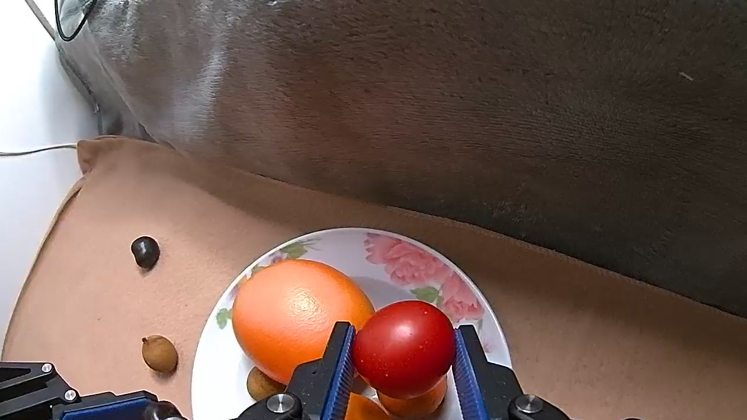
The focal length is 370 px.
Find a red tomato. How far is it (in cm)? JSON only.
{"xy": [405, 348], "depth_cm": 10.4}
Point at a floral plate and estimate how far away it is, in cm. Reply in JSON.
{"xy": [392, 267], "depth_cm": 20.0}
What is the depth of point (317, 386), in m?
0.085
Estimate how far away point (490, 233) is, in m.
0.203
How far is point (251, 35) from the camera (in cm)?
12.2
